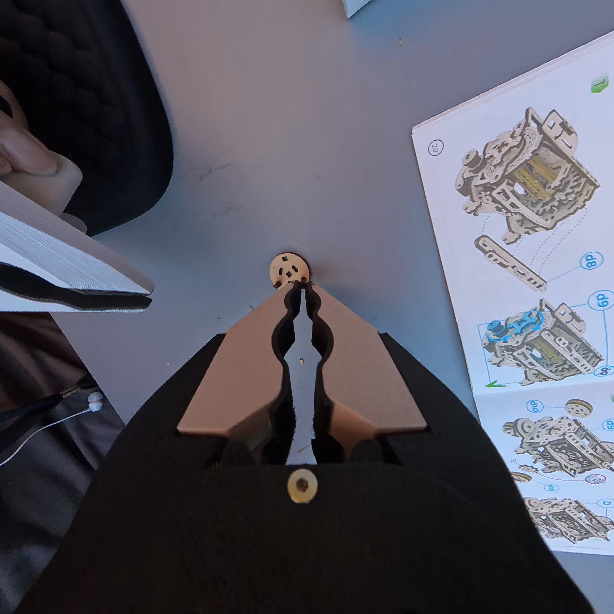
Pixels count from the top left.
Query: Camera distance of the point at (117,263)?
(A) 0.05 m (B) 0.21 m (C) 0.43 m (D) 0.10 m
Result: (D) 0.10 m
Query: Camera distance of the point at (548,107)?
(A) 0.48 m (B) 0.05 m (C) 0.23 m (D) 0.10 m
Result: (D) 0.10 m
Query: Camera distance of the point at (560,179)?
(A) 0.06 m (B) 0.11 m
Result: (B) 0.11 m
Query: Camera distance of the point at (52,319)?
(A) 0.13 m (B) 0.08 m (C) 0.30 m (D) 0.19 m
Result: (C) 0.30 m
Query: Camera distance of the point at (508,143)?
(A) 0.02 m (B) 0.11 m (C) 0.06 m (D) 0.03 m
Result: (B) 0.11 m
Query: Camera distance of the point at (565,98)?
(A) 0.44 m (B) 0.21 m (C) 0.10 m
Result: (C) 0.10 m
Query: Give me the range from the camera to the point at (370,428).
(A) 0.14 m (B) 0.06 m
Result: (B) 0.06 m
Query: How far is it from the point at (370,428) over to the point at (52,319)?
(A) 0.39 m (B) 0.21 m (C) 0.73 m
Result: (A) 0.39 m
